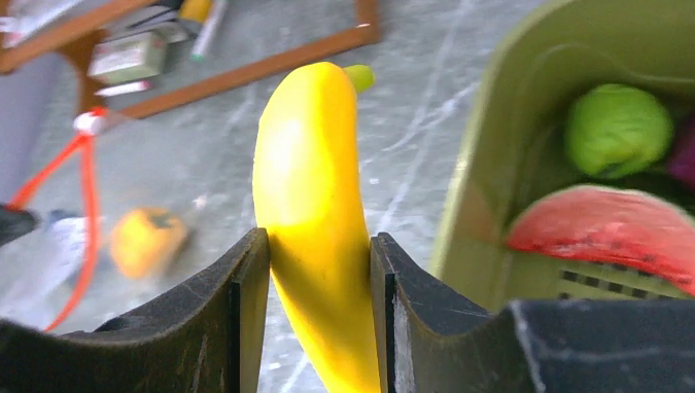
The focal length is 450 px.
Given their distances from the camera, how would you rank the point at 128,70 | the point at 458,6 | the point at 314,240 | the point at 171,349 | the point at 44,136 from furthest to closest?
the point at 44,136, the point at 128,70, the point at 458,6, the point at 314,240, the point at 171,349

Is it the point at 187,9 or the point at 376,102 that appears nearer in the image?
the point at 376,102

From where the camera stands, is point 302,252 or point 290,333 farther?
point 290,333

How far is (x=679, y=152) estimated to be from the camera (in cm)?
30.1

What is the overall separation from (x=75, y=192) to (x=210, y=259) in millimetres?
311

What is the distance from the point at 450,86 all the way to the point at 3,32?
23.16 inches

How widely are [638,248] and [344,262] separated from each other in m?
0.279

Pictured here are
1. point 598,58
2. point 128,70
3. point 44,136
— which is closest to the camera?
point 598,58

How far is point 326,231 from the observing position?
13.7cm

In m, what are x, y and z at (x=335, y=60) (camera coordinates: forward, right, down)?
(0.535, -0.015, -0.165)

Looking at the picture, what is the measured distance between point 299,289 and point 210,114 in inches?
20.21

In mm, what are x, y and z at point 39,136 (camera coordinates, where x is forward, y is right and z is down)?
(779, -551, -108)

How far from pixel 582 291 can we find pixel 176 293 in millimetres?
352

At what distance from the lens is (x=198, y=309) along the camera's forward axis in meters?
0.080

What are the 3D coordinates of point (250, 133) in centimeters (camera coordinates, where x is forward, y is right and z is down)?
(56.8, -12.4, -8.1)

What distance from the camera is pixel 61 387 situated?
4.3 centimetres

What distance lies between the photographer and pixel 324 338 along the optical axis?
0.479ft

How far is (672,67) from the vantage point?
0.308 m

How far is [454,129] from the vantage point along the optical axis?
1.487 ft

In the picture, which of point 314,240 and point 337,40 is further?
point 337,40

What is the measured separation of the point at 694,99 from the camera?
33.3 cm

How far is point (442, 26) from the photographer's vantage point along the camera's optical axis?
0.483 metres
